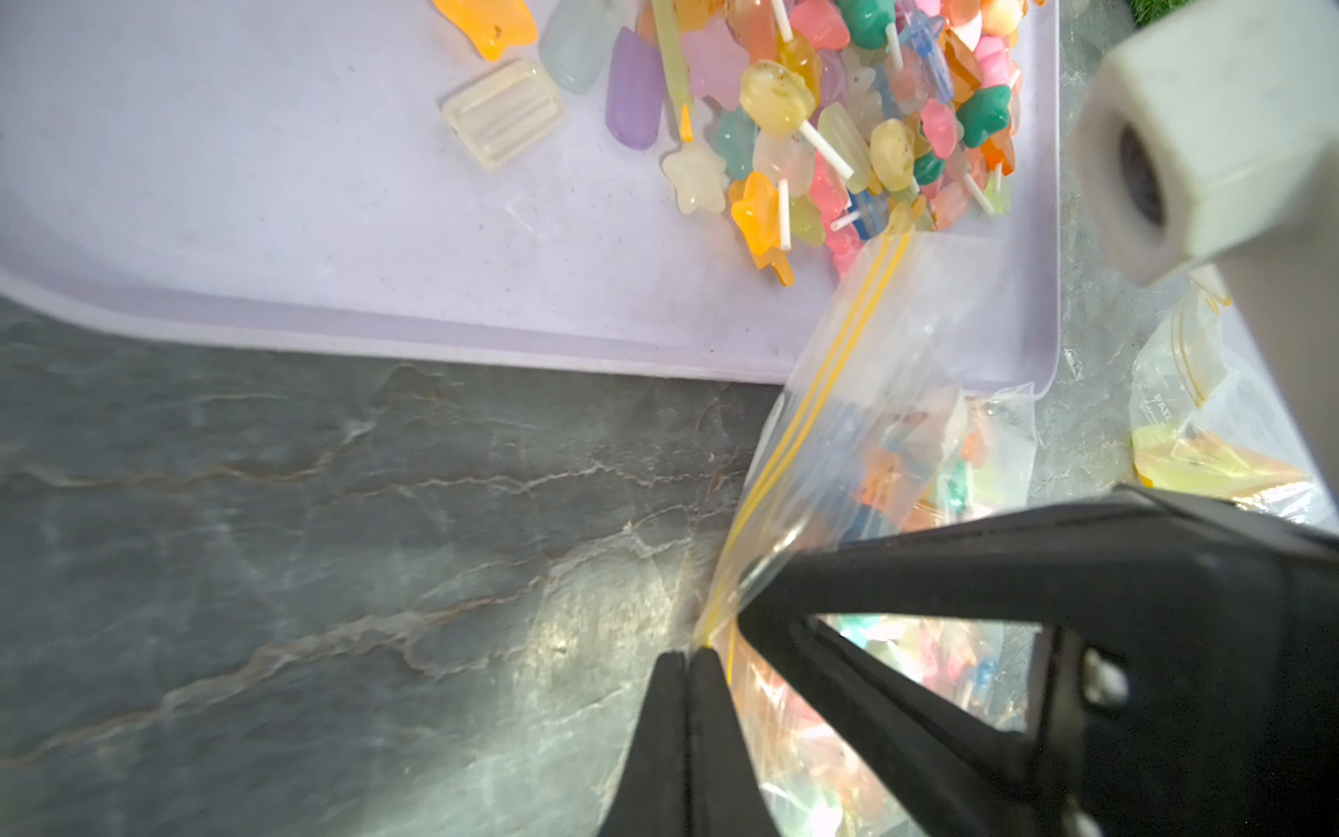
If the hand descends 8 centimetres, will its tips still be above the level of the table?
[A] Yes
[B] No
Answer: [B]
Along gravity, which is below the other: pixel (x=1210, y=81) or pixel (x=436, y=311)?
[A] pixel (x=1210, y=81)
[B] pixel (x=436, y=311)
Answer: [B]
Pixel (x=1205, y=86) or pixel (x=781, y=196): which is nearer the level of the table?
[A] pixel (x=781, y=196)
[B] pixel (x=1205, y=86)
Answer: [A]
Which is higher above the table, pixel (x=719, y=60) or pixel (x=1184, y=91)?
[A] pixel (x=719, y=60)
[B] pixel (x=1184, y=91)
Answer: [B]
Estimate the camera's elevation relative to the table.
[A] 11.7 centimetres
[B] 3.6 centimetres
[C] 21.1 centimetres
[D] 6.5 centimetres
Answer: [A]
